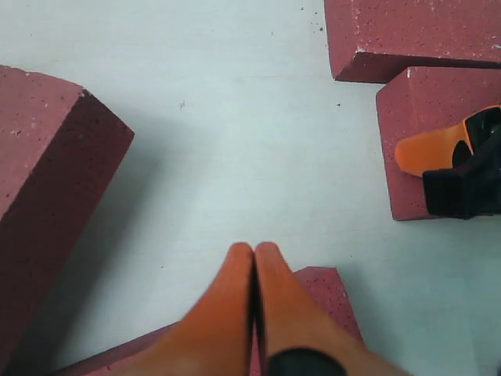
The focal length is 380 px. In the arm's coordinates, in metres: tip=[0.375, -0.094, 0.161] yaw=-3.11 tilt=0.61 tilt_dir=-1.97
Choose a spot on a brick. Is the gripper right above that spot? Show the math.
Brick: pixel (378, 38)
Spot straight below the gripper: (185, 256)
Offset right in the image: about 0.143 m
Offset up in the image: about 0.171 m
Image right, in the arm's axes = (cos(yaw), sin(yaw)) = (cos(-3.11), sin(-3.11)) = (-1.000, -0.032)
Image up, in the arm's axes = (-sin(yaw), cos(yaw)) = (0.032, -1.000)
Move = offset right * image right + offset up * image up = 0.143 * (-1.000, -0.032) + 0.171 * (0.032, -1.000) = (-0.138, -0.176) m
Target = tip + move = (0.375, -0.094) + (-0.138, -0.176) = (0.237, -0.270) m
Distance to move = sqrt((-0.138)^2 + (-0.176)^2) = 0.224 m
Lined up (within 0.02 m)? 0.224 >= 0.02, so no
